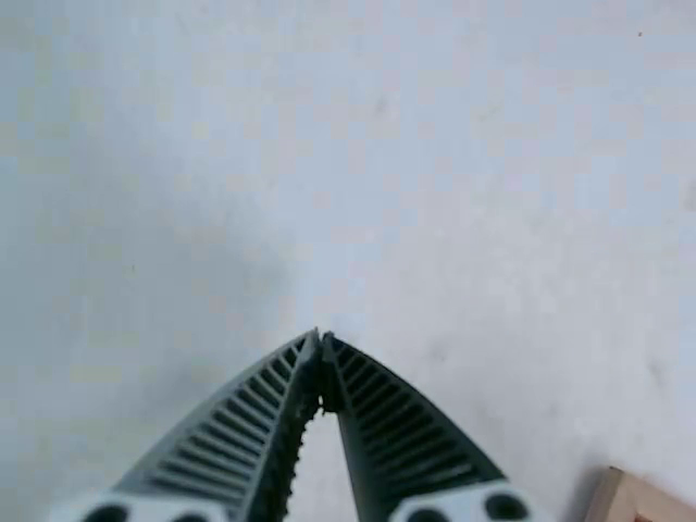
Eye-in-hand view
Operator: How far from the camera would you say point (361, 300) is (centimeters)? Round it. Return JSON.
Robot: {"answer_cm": 16}
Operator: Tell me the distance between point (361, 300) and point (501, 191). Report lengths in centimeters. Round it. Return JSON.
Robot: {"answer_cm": 6}
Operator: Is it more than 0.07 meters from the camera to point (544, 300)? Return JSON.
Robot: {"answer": true}
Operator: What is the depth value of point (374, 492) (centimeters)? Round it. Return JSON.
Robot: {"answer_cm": 8}
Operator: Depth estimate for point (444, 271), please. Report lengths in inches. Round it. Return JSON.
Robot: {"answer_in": 7}
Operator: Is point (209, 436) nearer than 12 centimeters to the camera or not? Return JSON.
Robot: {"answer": true}
